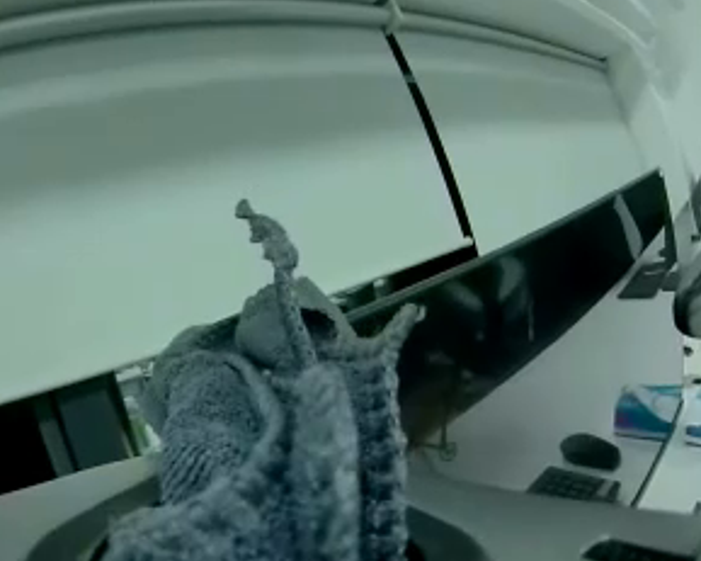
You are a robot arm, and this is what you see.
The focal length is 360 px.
deeper object, the spot at (149, 248) vs the spot at (280, 210) ... the spot at (280, 210)
the spot at (90, 278) to the spot at (149, 248) straight line ... 0.093 m
the spot at (401, 125) distance from lens ... 0.777 m
the spot at (265, 105) distance to camera ... 0.593 m
distance the spot at (454, 210) to the spot at (401, 125) ... 0.220 m
the spot at (396, 83) depth (from camera) ... 0.789 m
the spot at (454, 210) vs the spot at (90, 278) closest ... the spot at (90, 278)
